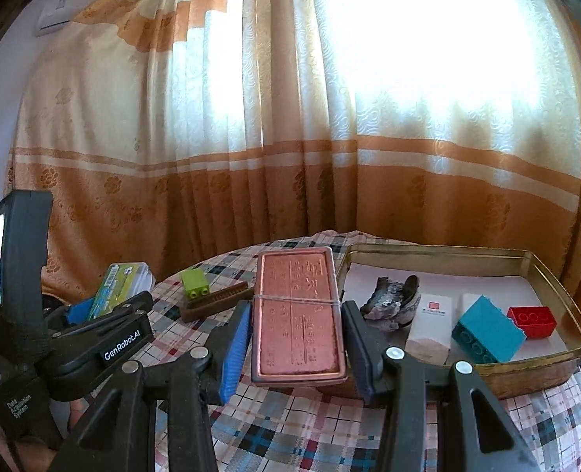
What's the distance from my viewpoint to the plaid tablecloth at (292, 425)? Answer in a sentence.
From where the picture was taken, the plaid tablecloth at (292, 425) is about 0.142 m away.
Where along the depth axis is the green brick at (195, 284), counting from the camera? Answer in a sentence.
From where the picture was taken, the green brick at (195, 284) is about 0.287 m away.
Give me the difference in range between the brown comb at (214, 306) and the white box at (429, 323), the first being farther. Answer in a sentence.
The depth gap between the white box at (429, 323) and the farther brown comb at (214, 306) is 0.096 m.
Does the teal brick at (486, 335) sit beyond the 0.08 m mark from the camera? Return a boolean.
True
